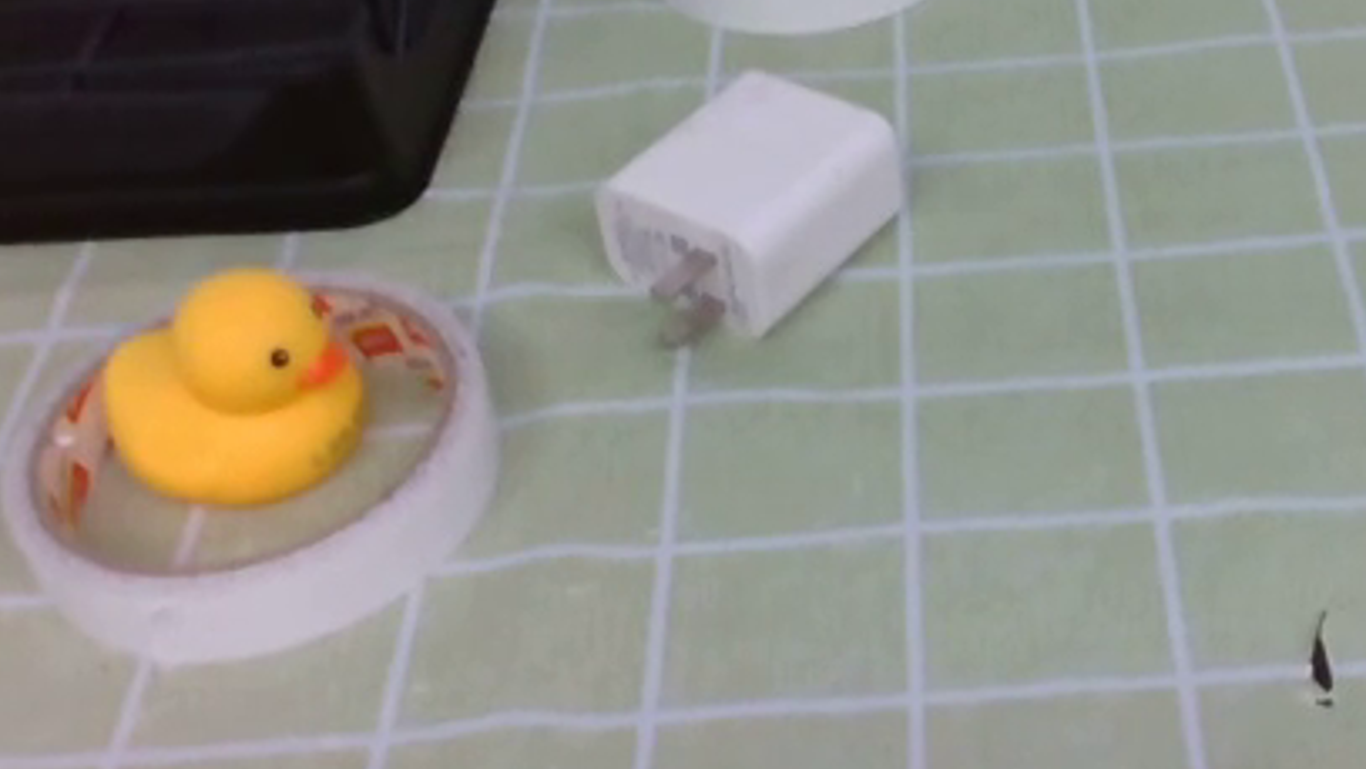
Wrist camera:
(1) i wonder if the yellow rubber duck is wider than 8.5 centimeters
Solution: no
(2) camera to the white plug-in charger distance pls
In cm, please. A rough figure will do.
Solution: 40
